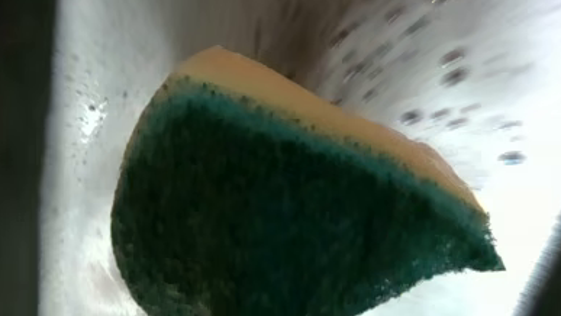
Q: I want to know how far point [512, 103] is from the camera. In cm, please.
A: 16
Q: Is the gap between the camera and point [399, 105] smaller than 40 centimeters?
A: yes
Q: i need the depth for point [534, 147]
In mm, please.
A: 160
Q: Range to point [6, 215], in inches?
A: 6
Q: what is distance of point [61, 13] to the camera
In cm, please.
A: 13
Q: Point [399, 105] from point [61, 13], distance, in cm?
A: 10
